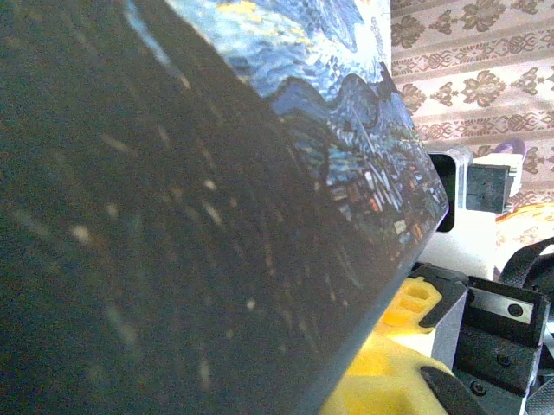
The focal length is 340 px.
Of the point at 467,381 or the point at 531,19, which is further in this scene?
the point at 531,19

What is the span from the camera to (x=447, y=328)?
131 millimetres

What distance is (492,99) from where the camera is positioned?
62.6 centimetres

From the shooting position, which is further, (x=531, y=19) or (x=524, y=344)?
(x=531, y=19)

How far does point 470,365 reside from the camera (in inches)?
6.36

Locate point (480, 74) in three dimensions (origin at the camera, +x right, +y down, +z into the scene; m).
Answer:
(0.381, -0.253, 0.633)

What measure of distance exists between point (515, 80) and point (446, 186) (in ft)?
1.979

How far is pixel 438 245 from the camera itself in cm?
18.1

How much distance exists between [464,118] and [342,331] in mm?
710

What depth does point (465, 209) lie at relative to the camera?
0.167 m

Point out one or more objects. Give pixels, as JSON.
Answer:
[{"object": "tin", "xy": [216, 190]}]

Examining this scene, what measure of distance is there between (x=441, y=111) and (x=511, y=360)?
61.8cm

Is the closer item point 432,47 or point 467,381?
point 467,381

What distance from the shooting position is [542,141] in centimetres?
59.2

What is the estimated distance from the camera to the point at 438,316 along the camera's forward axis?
0.424ft

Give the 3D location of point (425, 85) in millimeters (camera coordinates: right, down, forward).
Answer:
(296, -250, 680)

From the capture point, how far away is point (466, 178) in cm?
16.2
